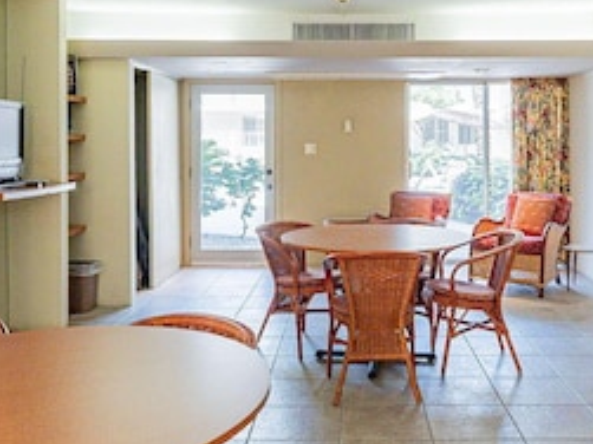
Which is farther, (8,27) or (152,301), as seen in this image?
(152,301)

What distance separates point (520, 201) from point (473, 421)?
3.56 meters

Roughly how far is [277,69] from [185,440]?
5209mm

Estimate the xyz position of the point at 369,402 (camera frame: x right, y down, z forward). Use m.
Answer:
(0.41, 0.94, 3.74)

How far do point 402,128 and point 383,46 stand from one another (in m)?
2.27

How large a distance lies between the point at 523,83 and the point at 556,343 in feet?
11.0

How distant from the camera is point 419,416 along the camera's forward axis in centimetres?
352

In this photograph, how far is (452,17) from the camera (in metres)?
5.29

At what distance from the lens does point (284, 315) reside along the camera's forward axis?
222 inches

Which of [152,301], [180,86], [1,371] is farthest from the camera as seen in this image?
[180,86]

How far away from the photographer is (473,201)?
768 cm

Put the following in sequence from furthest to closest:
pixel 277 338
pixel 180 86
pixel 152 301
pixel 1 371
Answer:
pixel 180 86 > pixel 152 301 > pixel 277 338 > pixel 1 371

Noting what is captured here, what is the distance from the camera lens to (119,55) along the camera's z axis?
5406 millimetres

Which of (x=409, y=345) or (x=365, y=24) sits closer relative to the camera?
(x=409, y=345)

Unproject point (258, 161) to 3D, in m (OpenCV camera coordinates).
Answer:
(-0.40, -0.72, 7.70)

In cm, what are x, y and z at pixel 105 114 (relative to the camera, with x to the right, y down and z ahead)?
(-157, -92, 572)

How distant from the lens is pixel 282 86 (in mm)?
7476

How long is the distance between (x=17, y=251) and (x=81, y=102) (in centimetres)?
134

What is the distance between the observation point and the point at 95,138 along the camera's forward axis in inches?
227

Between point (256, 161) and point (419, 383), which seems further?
point (256, 161)

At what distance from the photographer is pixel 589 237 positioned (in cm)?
663

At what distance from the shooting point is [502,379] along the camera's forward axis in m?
4.02

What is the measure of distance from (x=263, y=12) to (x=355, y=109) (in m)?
2.34
